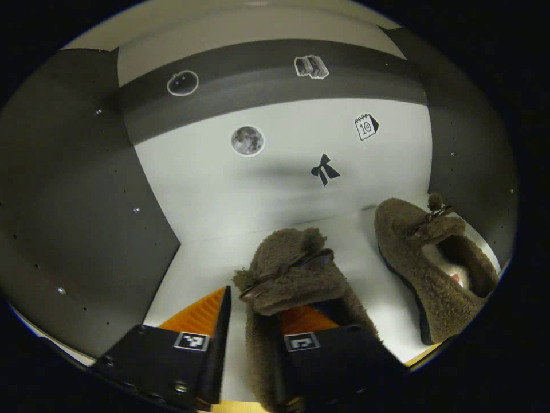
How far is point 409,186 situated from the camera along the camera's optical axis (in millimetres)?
280

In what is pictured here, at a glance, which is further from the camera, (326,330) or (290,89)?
(290,89)

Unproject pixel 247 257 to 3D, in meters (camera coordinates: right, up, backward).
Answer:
(-0.037, -0.081, -0.244)

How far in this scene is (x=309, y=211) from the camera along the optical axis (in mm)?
283

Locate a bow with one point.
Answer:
(318,261)

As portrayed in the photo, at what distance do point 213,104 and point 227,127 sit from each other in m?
0.040

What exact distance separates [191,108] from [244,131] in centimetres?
7.8

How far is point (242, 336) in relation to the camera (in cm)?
13.4

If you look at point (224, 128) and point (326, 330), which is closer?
point (326, 330)

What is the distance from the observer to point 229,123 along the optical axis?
200 mm

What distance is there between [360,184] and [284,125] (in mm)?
156

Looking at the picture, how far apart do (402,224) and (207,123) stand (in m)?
0.251

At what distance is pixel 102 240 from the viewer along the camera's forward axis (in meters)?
0.123

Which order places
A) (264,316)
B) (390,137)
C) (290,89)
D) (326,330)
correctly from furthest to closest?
1. (390,137)
2. (290,89)
3. (264,316)
4. (326,330)

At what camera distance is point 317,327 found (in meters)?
0.078

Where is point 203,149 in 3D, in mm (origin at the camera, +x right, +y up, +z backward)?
(-91, 85, -213)

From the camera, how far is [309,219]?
29.0cm

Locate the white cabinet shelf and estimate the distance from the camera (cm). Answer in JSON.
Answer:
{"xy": [198, 252], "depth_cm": 26.4}

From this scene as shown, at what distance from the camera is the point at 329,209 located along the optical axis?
11.19 inches
